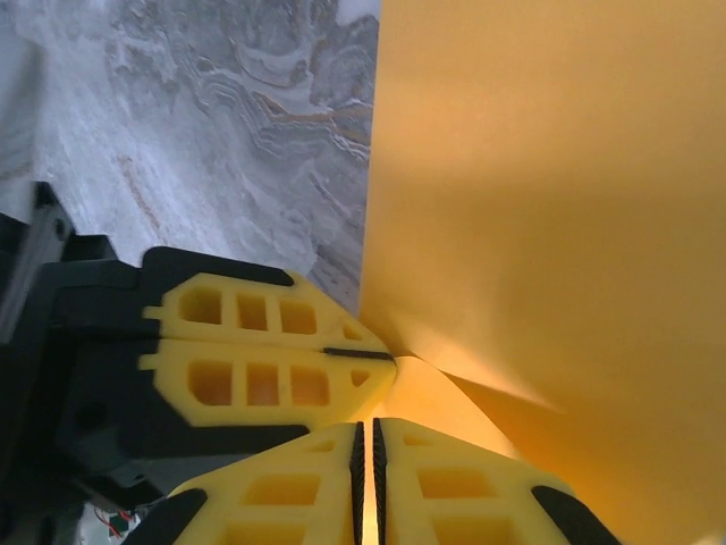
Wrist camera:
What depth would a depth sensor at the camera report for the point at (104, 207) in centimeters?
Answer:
32.6 cm
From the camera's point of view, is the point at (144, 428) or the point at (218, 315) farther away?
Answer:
the point at (218, 315)
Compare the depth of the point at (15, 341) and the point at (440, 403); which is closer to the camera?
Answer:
the point at (15, 341)
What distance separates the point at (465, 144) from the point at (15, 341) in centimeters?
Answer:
10.3 cm
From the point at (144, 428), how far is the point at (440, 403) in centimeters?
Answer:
7.1 cm
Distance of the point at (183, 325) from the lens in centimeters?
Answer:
10.2 cm
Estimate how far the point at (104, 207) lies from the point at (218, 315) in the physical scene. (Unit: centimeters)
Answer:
26.8 cm
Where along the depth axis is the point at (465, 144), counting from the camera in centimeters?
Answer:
10.2 cm
